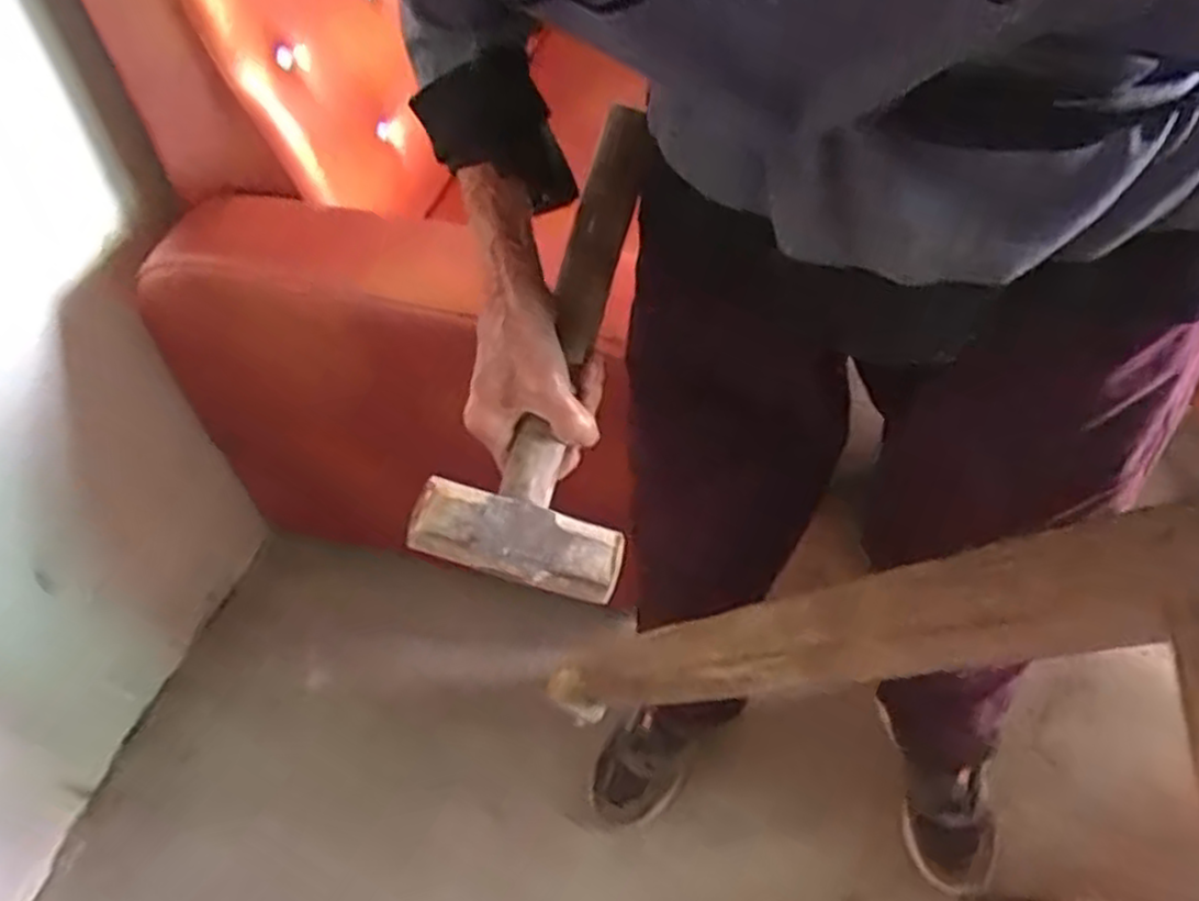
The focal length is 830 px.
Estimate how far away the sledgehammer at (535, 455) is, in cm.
51.2
